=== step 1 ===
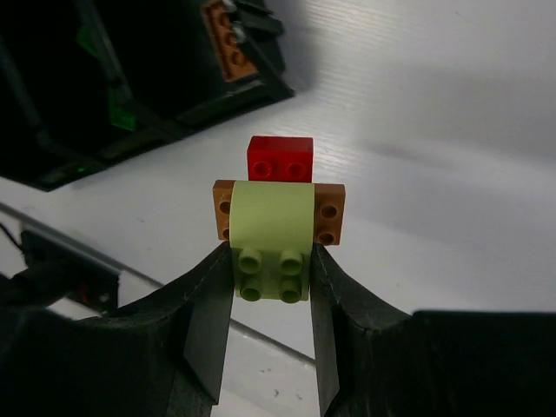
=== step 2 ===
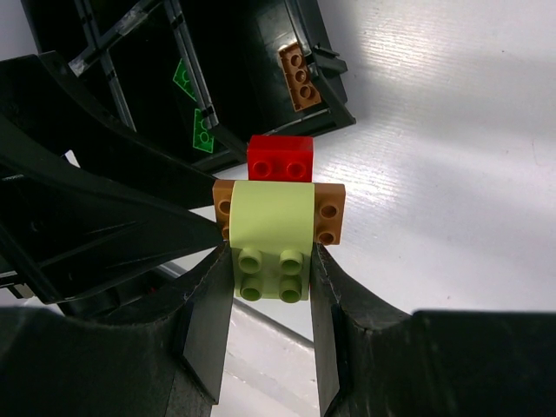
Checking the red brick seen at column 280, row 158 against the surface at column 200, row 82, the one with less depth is the red brick seen at column 280, row 158.
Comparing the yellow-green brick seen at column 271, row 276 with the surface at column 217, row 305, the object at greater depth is the yellow-green brick seen at column 271, row 276.
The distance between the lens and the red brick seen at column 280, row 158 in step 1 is 162 millimeters.
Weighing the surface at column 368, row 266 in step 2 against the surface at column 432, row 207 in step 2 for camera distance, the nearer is the surface at column 432, row 207 in step 2.
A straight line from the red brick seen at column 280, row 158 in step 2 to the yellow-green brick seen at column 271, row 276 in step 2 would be 55 millimeters long.
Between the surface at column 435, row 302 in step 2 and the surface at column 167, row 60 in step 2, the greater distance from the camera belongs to the surface at column 167, row 60 in step 2.
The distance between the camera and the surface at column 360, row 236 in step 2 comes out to 366 millimeters.
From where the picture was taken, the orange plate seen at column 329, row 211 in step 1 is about 163 millimeters away.
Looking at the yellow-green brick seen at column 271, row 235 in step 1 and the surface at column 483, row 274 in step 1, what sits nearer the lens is the yellow-green brick seen at column 271, row 235 in step 1.
